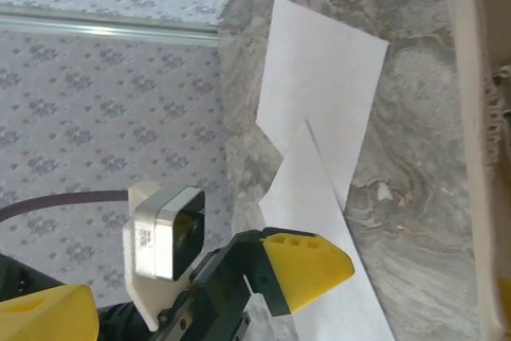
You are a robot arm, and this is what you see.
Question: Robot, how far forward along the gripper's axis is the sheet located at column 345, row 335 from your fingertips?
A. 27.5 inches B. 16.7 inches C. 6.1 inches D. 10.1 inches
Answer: D. 10.1 inches

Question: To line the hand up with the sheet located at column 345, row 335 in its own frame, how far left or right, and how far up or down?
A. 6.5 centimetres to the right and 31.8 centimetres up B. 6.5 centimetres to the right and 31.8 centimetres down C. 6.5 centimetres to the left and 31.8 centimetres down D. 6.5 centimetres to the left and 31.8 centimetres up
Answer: B. 6.5 centimetres to the right and 31.8 centimetres down

